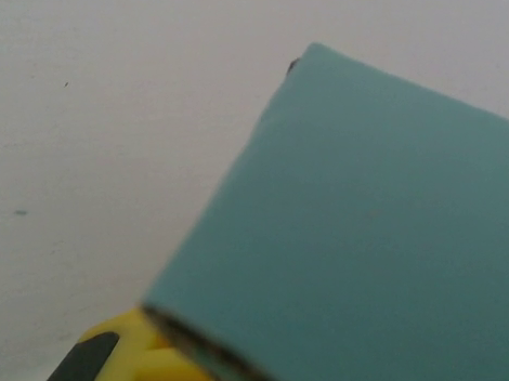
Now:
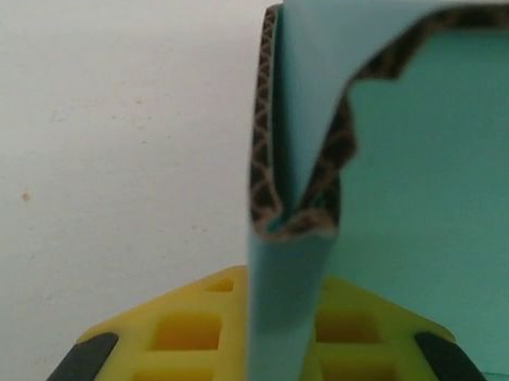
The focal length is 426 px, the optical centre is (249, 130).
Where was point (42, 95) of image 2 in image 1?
out of view
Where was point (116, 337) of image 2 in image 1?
on the gripper
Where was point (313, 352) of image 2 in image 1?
on the gripper
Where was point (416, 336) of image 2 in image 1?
on the gripper
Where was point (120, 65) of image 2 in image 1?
out of view
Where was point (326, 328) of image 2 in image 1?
on the gripper
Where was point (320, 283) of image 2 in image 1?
on the gripper
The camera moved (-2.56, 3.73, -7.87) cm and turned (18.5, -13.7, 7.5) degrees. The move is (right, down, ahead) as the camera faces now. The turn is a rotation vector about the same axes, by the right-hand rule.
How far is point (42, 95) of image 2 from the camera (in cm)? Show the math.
In image 1: out of view, so can't triangulate
Depth ~ 18.6 cm
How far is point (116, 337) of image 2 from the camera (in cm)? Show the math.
In image 1: it moves with the camera, so can't triangulate
Depth ~ 6.3 cm
